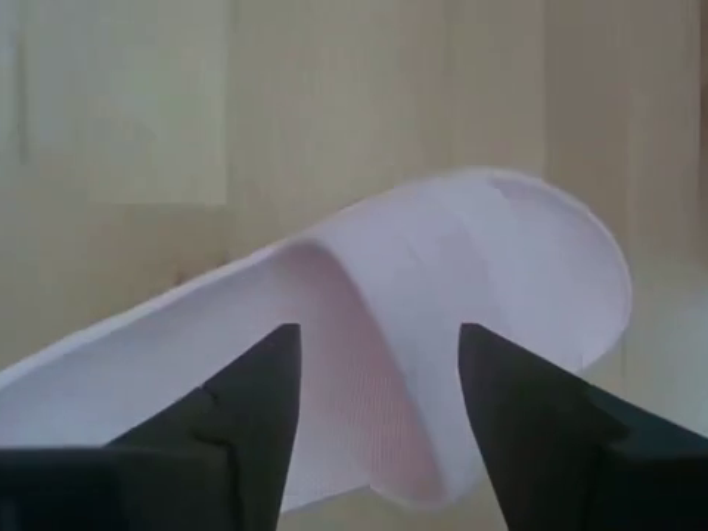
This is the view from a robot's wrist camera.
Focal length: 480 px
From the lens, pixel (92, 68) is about 17cm away.
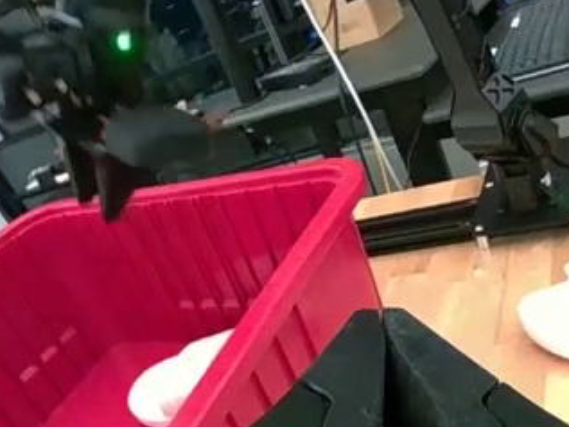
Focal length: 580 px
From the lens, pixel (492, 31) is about 117cm away.
